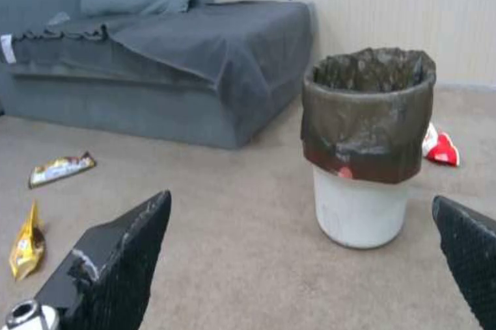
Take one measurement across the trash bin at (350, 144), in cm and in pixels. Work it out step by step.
Real span ≈ 22.5 cm
Edge pixels: (302, 139), (421, 152)
Apparent span = √((421 − 302)² + (152 − 139)²) = 120 px
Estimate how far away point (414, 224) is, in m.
0.728
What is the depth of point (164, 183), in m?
0.978
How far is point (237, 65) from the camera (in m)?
0.949
